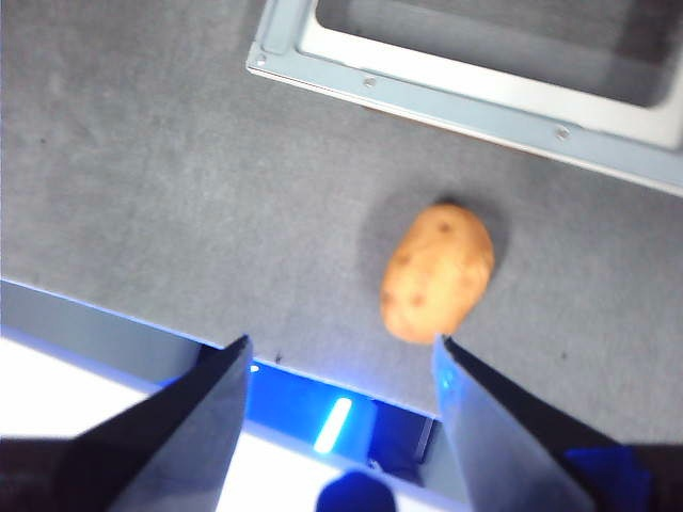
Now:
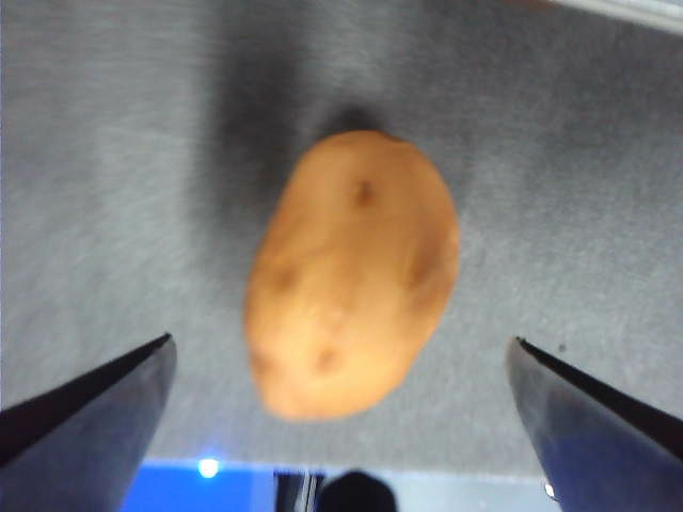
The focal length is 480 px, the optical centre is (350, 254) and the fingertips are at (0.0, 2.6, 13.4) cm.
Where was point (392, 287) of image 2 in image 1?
[452, 267]
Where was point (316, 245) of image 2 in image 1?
[420, 246]
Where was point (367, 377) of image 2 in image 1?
[436, 313]
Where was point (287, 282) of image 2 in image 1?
[404, 260]
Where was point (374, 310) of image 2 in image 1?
[443, 277]
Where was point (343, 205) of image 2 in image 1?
[434, 230]
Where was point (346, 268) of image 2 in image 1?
[431, 256]
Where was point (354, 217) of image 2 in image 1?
[439, 236]
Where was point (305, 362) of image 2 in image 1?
[408, 299]
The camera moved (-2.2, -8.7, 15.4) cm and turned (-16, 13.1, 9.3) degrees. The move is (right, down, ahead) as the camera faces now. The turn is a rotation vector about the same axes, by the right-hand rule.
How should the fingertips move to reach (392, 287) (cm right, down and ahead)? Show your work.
Same point in image 1: (452, 267)
Lens distortion: small
Without the rotation = (452, 267) rotated by (16, -13.1, -9.3) degrees = (332, 123)
Parallax in y = 123 − 287 = -164 px
Pixels from centre = 123 − 254 = -131 px
Depth = (focal length × move down − pixels from centre × move ahead) / parallax = (480 × (-8.7) − (-131) × 15.4) / (-164) = (-4176 − (-2017.4)) / (-164) = -2158.6 / (-164) = 13.2 cm
Right of the camera = (x − centre x) × depth / focal length = (392 − 350) × 13.2 / 480 = 1.2 cm
Down from the camera = (y − centre y) × depth / focal length = (287 − 254) × 13.2 / 480 = 0.9 cm
Offset = (right, down, depth) − fingertips = (1.2, 0.9, 13.2) − (0.0, 2.6, 13.4) = (1.2, -1.7, -0.2) cm
Between the fingers? maybe
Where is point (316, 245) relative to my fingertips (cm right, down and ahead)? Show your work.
Same point in image 1: (420, 246)
Lens distortion: small
Without the rotation = (420, 246) rotated by (16, -13.1, -9.3) degrees = (296, 105)
Parallax in y = 105 − 245 = -140 px
Pixels from centre = 105 − 254 = -149 px
Depth = (focal length × move down − pixels from centre × move ahead) / parallax = (480 × (-8.7) − (-149) × 15.4) / (-140) = (-4176 − (-2294.6)) / (-140) = -1881.4 / (-140) = 13.4 cm
Right of the camera = (x − centre x) × depth / focal length = (316 − 350) × 13.4 / 480 = -0.9 cm
Down from the camera = (y − centre y) × depth / focal length = (245 − 254) × 13.4 / 480 = -0.3 cm
Offset = (right, down, depth) − fingertips = (-0.9, -0.3, 13.4) − (0.0, 2.6, 13.4) = (-0.9, -2.9, 0.0) cm
Between the fingers? no
